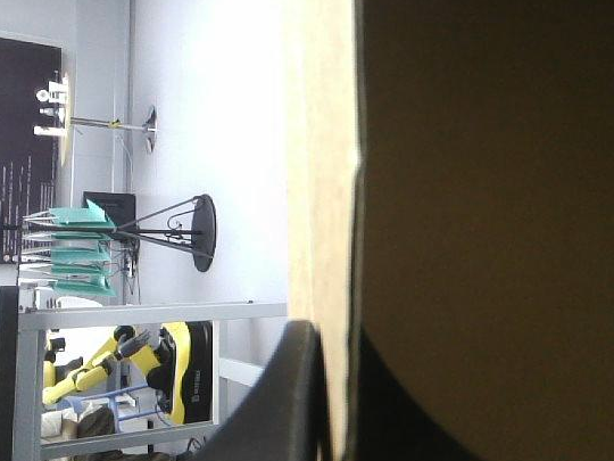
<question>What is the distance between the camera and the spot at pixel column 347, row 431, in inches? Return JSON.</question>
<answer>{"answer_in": 3.0}</answer>
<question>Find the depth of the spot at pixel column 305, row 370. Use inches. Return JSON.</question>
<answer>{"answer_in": 3.7}</answer>
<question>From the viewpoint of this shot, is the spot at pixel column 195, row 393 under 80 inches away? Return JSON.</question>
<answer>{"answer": false}</answer>
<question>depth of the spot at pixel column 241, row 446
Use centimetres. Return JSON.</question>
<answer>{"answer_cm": 7.4}</answer>
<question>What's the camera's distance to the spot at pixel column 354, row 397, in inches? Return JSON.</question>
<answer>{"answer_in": 3.2}</answer>
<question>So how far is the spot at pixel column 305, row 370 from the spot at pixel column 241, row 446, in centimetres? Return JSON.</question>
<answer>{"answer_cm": 2.3}</answer>
